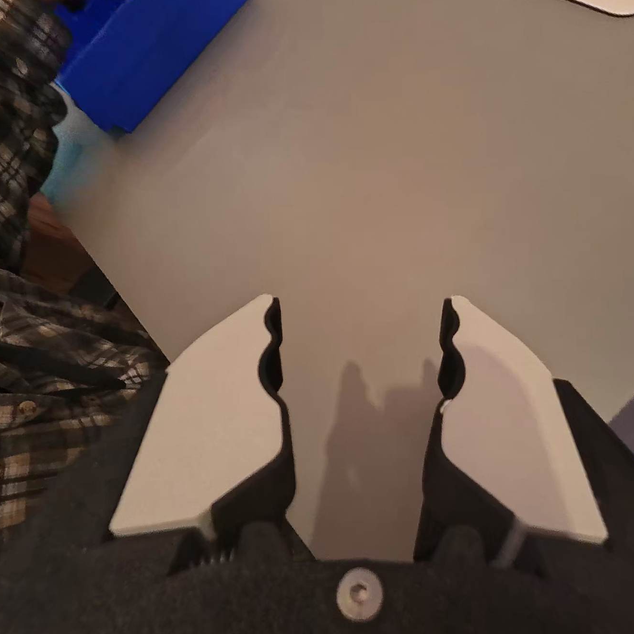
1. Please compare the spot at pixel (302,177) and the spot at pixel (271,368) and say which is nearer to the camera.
the spot at pixel (271,368)
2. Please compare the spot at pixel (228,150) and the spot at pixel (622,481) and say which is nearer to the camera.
the spot at pixel (622,481)
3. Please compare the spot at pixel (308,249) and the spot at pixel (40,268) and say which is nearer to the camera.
the spot at pixel (308,249)
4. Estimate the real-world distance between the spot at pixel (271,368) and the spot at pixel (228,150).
18.7 in
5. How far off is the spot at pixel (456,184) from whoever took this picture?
14.4 in
